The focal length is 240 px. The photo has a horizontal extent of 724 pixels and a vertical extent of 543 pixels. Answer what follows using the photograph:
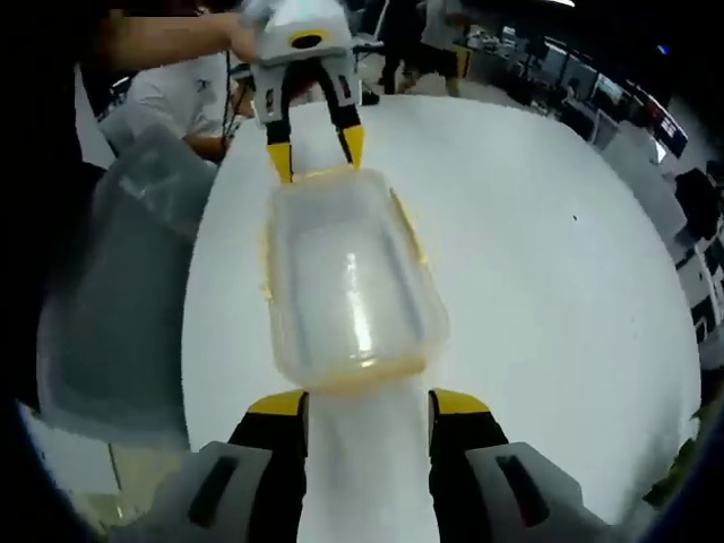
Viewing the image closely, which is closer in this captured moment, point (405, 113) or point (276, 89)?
point (276, 89)

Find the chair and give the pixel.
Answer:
(113,294)

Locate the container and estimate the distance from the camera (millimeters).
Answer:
[345, 277], 236 millimeters

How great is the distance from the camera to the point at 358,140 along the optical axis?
20.0 centimetres

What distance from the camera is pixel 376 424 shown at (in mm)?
172

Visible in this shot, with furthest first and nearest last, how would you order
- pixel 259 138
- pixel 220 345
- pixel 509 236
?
pixel 259 138, pixel 509 236, pixel 220 345

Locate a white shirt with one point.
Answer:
(169, 97)

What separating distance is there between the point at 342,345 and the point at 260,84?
251 millimetres

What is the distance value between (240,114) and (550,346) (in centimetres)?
111.4

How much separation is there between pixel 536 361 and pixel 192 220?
1.602ft

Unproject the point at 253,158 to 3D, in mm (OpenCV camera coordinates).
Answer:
(-196, -214, 357)

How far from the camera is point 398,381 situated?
189mm

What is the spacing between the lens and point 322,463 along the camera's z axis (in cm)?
15.5

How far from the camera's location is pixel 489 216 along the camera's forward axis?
277 mm

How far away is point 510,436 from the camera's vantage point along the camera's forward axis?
0.506ft

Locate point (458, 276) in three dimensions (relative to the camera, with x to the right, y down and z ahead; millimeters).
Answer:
(97, -2, 235)

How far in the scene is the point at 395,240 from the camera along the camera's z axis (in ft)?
0.837

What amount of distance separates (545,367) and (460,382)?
0.332 feet

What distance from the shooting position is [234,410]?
0.176 meters

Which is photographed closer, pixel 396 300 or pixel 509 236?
pixel 396 300
